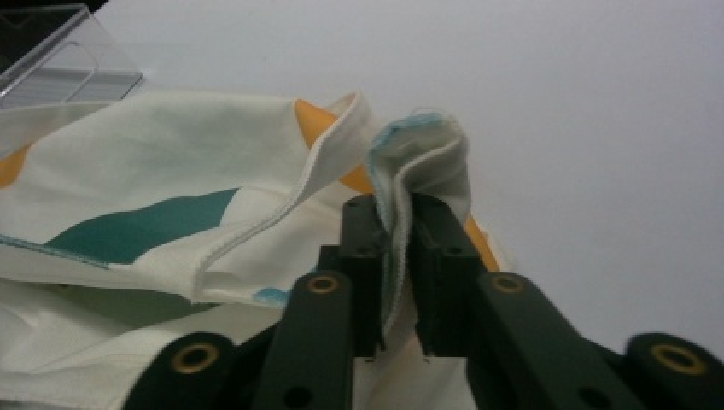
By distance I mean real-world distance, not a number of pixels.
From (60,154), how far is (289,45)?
21.4cm

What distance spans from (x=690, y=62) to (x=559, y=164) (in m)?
0.122

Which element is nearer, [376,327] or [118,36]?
[376,327]

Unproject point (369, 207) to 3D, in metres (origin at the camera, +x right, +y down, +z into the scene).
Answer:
(0.002, 0.001, 0.105)

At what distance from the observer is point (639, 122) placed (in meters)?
0.226

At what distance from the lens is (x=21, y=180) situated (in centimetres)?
23.8

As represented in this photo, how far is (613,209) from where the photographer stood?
201 mm

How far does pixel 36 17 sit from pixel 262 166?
317 millimetres

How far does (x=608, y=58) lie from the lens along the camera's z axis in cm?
25.8

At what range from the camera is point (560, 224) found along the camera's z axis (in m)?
0.202

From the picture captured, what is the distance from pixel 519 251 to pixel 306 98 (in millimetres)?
206

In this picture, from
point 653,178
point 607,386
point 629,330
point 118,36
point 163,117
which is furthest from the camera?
point 118,36

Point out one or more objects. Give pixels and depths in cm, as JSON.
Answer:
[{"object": "container", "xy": [58, 55], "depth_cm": 35.1}]

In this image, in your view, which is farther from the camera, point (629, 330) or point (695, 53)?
point (695, 53)

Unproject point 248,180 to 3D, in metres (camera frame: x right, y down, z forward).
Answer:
(-0.070, -0.015, 0.230)

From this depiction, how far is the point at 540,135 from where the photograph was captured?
0.236 meters

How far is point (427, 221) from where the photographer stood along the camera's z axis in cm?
9.0

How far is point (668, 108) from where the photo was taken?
0.227m
